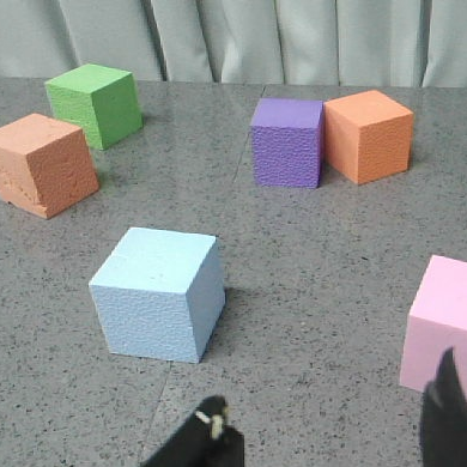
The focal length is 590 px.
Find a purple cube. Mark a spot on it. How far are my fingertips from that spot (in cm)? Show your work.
Where the fingertips would meet: at (331, 435), depth ~ 11.7 cm
Purple cube: at (286, 126), depth ~ 51.1 cm
Ahead = object depth - fingertip depth = 51.1 - 11.7 = 39.4 cm
Right of the fingertips ~ -2.8 cm
Down from the fingertips ~ -15.9 cm
Total distance = sqrt(ahead**2 + right**2 + down**2) = sqrt(39.4**2 + (-2.8)**2 + (-15.9)**2) = 42.6 cm
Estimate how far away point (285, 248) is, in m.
0.47
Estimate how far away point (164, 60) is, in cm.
73.8
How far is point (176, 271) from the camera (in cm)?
35.6
